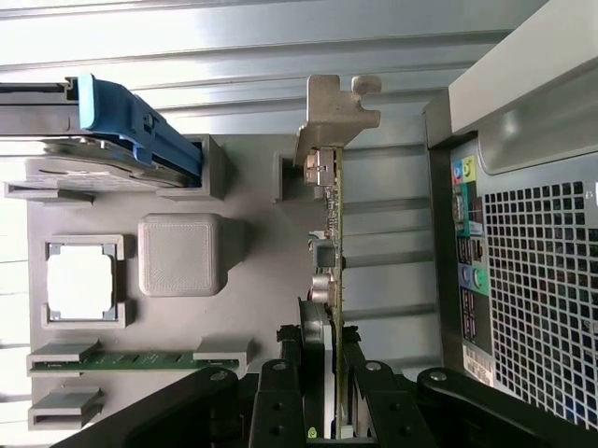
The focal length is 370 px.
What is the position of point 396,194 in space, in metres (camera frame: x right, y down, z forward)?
(0.073, -0.025, 0.272)

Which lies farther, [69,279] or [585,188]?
[69,279]

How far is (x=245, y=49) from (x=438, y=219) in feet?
0.611

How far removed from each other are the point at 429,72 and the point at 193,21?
17.8 cm

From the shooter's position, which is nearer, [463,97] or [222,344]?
[463,97]

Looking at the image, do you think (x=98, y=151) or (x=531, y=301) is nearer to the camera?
(x=98, y=151)

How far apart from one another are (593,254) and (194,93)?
25.5 centimetres

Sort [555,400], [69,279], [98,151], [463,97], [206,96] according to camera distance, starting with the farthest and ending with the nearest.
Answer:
[206,96] > [69,279] > [463,97] > [555,400] > [98,151]

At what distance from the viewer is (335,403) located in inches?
5.27

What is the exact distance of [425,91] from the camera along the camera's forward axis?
271mm

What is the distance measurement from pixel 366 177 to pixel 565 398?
0.563 ft

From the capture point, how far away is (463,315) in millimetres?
253

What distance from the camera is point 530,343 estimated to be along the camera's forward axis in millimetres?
186

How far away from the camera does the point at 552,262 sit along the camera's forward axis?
0.546 ft

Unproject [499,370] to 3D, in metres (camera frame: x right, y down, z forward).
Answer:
(0.118, 0.083, 0.214)

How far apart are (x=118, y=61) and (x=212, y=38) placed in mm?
72

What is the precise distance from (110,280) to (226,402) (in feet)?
0.602

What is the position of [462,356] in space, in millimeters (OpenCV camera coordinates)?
(116, 90, 258)

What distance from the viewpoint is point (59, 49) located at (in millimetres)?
270

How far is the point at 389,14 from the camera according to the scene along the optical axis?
27.0 centimetres

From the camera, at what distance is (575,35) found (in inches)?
4.82

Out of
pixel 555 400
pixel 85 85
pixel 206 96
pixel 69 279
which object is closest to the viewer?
pixel 85 85

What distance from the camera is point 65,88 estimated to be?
0.114m
